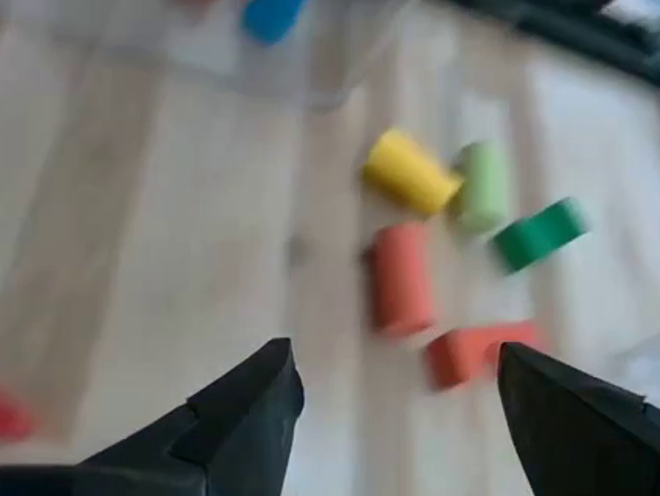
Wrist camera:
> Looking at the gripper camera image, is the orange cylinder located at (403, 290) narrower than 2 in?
Yes
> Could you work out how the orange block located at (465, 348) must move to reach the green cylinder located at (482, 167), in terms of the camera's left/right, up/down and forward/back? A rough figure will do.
1 in to the right, then 5 in up, then 3 in forward
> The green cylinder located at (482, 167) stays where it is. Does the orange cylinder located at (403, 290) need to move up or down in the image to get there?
Up
